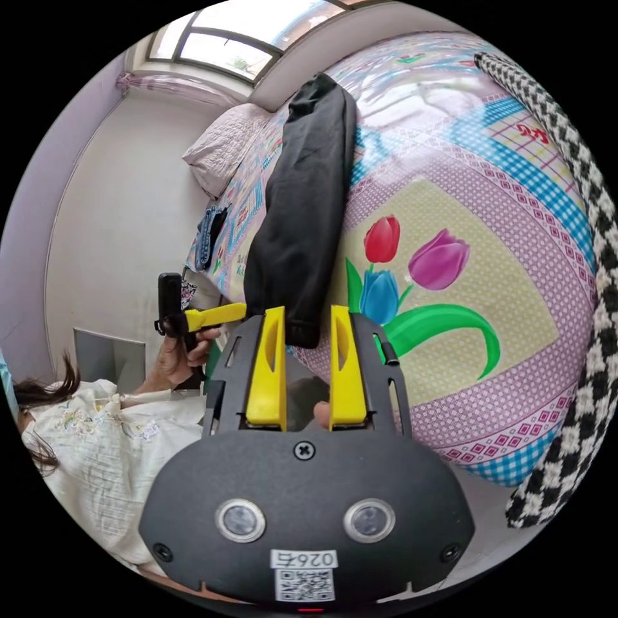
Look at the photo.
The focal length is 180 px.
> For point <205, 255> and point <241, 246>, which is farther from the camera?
Point <205, 255>
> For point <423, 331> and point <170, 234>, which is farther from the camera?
Point <170, 234>
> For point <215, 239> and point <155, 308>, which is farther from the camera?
Point <155, 308>
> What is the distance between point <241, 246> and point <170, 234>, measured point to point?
Roughly 191.1 cm
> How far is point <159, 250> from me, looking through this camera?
Roughly 163.0 cm
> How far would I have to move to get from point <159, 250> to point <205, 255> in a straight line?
Roughly 140.2 cm
